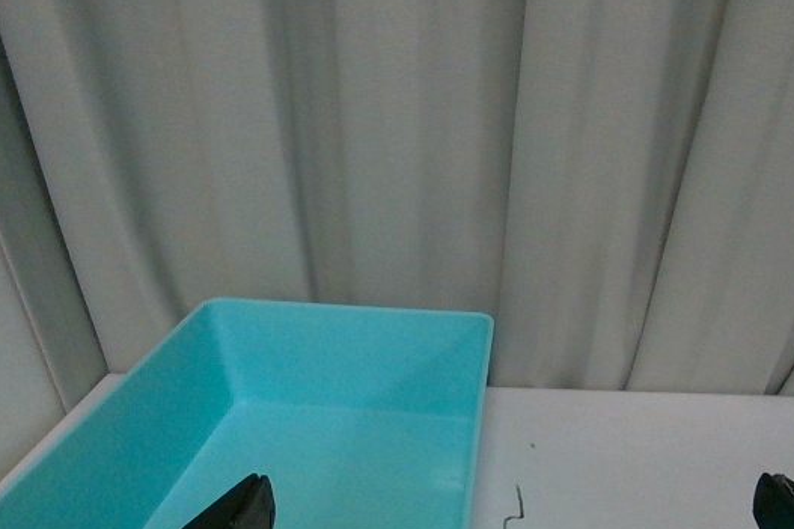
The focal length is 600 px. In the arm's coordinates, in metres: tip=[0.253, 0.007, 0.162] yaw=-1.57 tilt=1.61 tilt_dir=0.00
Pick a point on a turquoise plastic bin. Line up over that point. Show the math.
Turquoise plastic bin: at (347, 403)
Spot straight below the gripper: below the picture
Offset right in the picture ~ -0.094 m
Offset up in the picture ~ 0.374 m
Picture right, in the arm's axes = (cos(yaw), sin(yaw)) = (cos(-1.57), sin(-1.57)) = (0.001, -1.000)
Picture up, in the arm's axes = (-sin(yaw), cos(yaw)) = (1.000, 0.001)
Move = offset right * picture right + offset up * picture up = -0.094 * (0.001, -1.000) + 0.374 * (1.000, 0.001) = (0.374, 0.094) m
Goal = tip + move = (0.253, 0.007) + (0.374, 0.094) = (0.627, 0.101) m
Distance to move = sqrt(0.374**2 + 0.094**2) = 0.386 m
Lined up already (within 0.02 m)? 0.386 >= 0.02, so no
